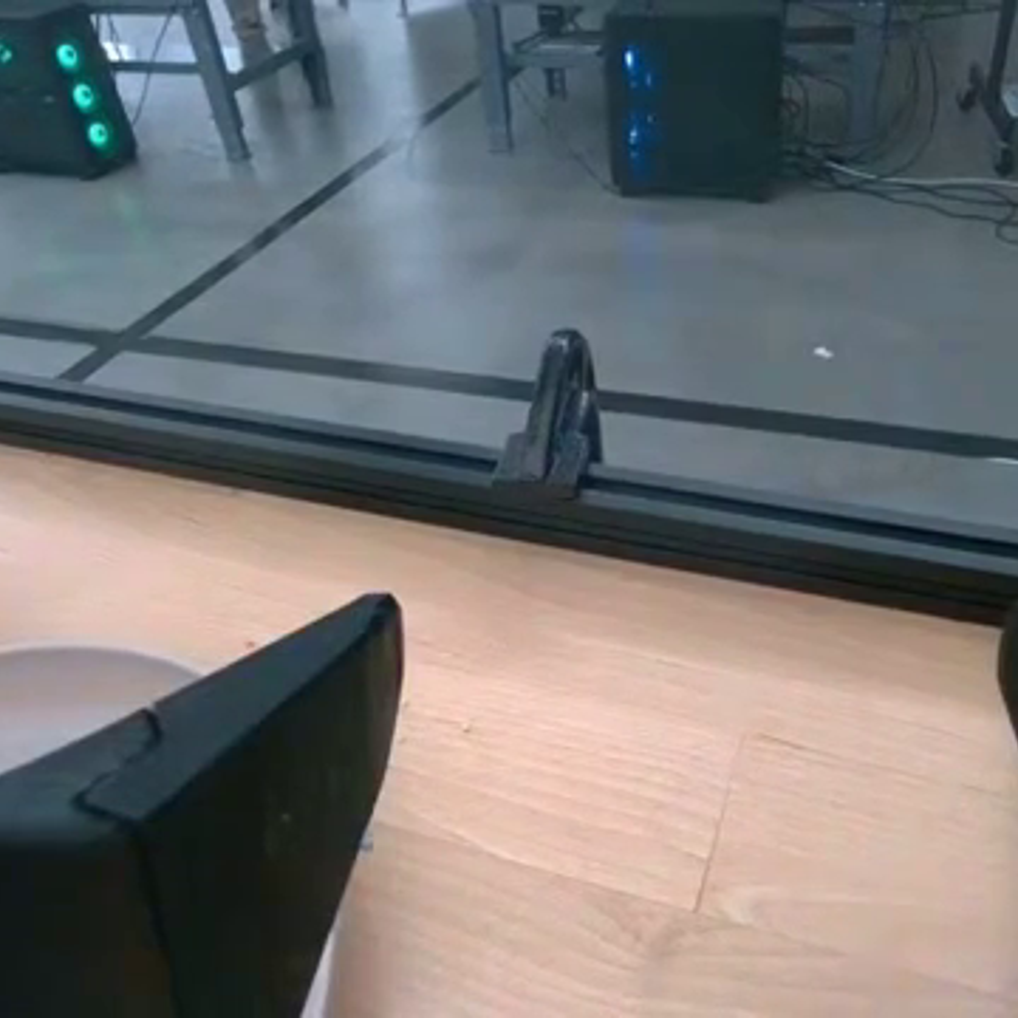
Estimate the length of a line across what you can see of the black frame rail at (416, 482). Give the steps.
Actual span ≈ 2.5 cm
Opposite edges: (411, 516), (423, 443)
Apparent span = sqrt((423 - 411)^2 + (516 - 443)^2) = 74 px
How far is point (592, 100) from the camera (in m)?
3.039
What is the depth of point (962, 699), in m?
0.233
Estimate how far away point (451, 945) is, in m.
0.190
